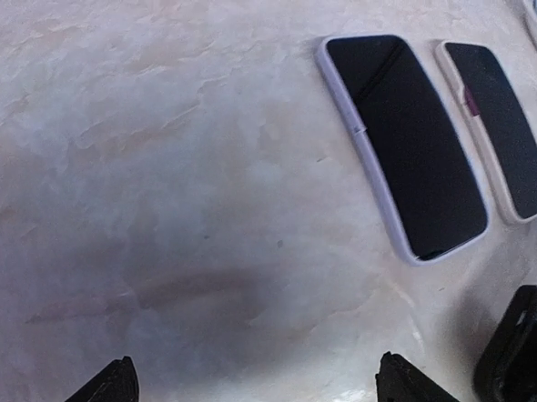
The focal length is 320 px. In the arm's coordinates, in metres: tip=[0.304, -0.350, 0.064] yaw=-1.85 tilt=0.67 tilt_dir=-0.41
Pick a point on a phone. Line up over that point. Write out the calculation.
Phone: pixel (430, 200)
Spot straight below the gripper: (243, 346)
Error right in the image ~ 0.106 m
Error up in the image ~ 0.072 m
Image right, in the arm's axes = (cos(yaw), sin(yaw)) = (cos(-1.85), sin(-1.85)) = (-0.276, -0.961)
Image up, in the arm's axes = (-sin(yaw), cos(yaw)) = (0.961, -0.276)
Move = error right * image right + error up * image up = 0.106 * (-0.276, -0.961) + 0.072 * (0.961, -0.276) = (0.040, -0.122) m
New position = tip + move = (0.304, -0.350) + (0.040, -0.122) = (0.344, -0.472) m
Length of the move = sqrt(0.040**2 + (-0.122)**2) = 0.128 m
Lined up to begin with (within 0.02 m)? 0.128 >= 0.02, so no
